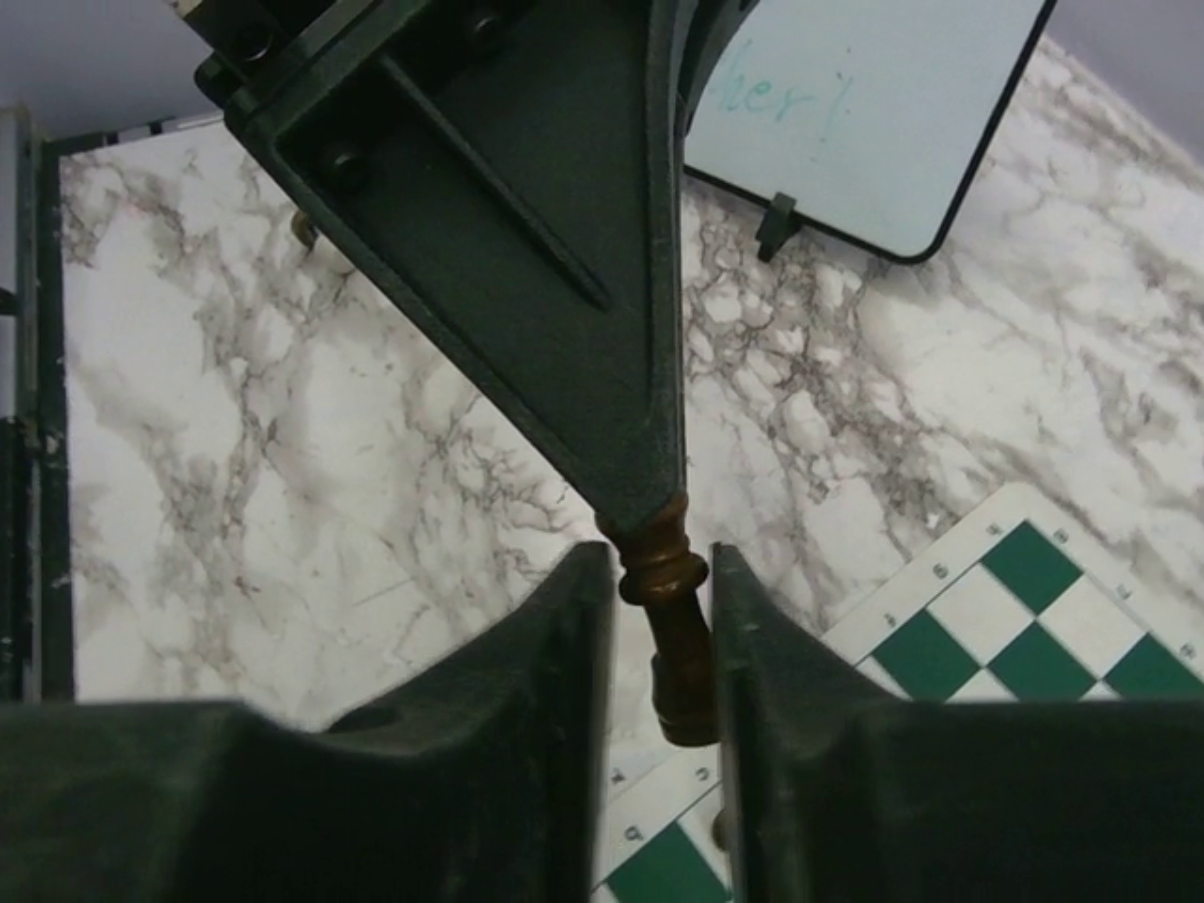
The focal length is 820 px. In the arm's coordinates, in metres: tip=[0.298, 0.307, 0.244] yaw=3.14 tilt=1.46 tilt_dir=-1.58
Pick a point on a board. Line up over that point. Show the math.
Board: pixel (858, 89)
Going straight down, the gripper lands at: (660, 560)
Error right in the image ≈ 0.108 m
Error up in the image ≈ 0.355 m
Image right, in the arm's axes = (cos(yaw), sin(yaw)) = (cos(3.14), sin(3.14)) = (-1.000, 0.002)
Image up, in the arm's axes = (-sin(yaw), cos(yaw)) = (-0.002, -1.000)
Move = error right · image right + error up · image up = 0.108 · (-1.000, 0.002) + 0.355 · (-0.002, -1.000) = (-0.109, -0.355) m
New position = tip + move = (0.298, 0.307) + (-0.109, -0.355) = (0.189, -0.048) m
Distance to move = √((-0.109)² + (-0.355)²) = 0.371 m
Lined up already (within 0.02 m)? 0.371 ≥ 0.02, so no
